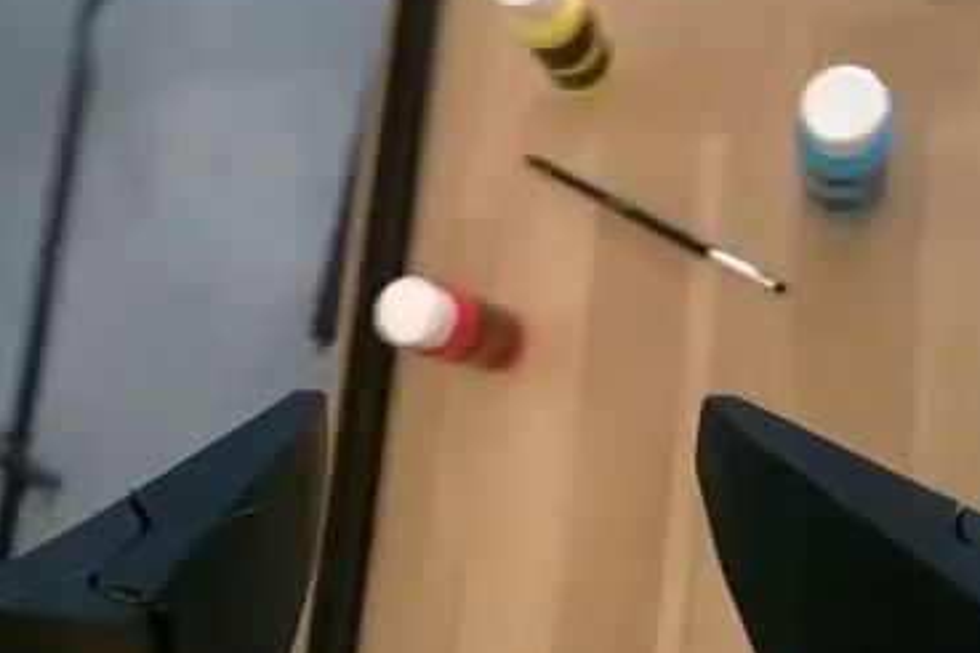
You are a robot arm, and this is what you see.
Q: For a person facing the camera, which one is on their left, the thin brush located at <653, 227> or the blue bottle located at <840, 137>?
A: The blue bottle
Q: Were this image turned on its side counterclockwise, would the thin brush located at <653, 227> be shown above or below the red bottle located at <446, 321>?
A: Above
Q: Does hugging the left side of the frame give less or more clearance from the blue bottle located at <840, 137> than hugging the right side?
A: More
